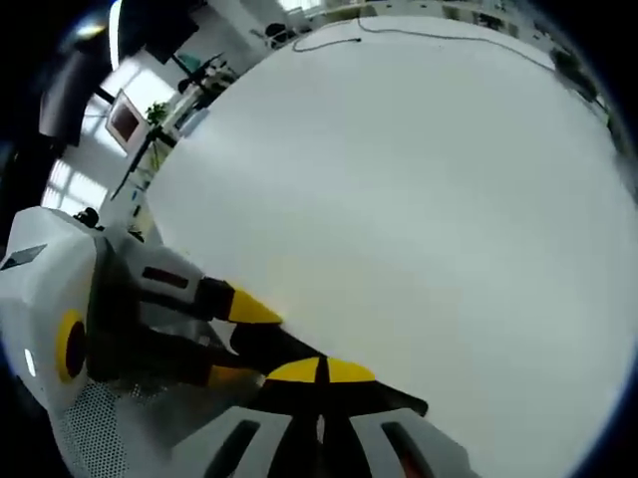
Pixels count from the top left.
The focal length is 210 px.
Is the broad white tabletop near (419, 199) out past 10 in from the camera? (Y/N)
N.
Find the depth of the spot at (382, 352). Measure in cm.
Depth: 11.9 cm.
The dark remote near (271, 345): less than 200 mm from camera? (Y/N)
Y.
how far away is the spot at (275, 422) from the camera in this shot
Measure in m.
Roughly 0.049 m from the viewpoint.
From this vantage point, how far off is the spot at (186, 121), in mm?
455 mm from the camera.
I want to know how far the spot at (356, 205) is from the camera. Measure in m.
The camera is 0.159 m from the spot at (356, 205).
